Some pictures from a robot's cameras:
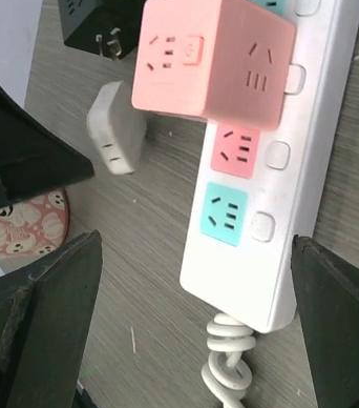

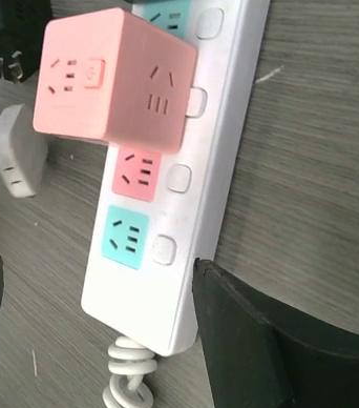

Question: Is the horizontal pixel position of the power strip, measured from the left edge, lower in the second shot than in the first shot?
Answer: Yes

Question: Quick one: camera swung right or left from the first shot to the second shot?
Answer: Right

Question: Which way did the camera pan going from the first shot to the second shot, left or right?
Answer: Right

